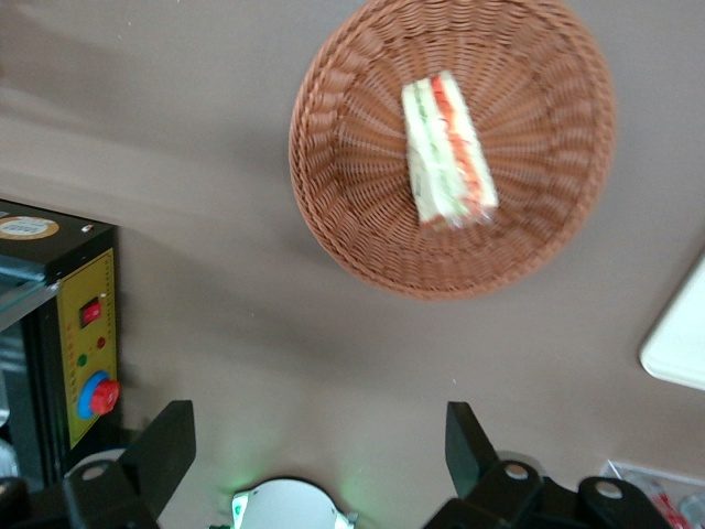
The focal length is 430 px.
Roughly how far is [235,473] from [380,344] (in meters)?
0.329

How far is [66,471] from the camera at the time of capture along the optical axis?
20.23 inches

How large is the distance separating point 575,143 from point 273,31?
0.998ft

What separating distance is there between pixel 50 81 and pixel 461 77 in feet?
1.353

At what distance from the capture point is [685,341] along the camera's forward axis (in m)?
0.502

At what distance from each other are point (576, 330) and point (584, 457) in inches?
8.45

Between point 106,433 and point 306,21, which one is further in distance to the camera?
point 106,433

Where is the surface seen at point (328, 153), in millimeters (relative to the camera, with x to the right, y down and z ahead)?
(-27, -119, 437)

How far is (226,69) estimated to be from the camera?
0.419 m

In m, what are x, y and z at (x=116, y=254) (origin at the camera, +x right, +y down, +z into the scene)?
(-0.287, -0.020, 0.509)

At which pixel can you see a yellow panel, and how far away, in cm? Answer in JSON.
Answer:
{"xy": [91, 351], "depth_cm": 49.3}

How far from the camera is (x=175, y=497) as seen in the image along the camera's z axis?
687 mm

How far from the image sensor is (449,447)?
0.465ft

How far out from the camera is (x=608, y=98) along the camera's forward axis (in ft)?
1.187

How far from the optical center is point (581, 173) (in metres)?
0.401

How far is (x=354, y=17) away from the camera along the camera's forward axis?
348 millimetres

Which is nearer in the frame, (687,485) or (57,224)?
(57,224)

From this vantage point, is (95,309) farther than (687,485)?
No
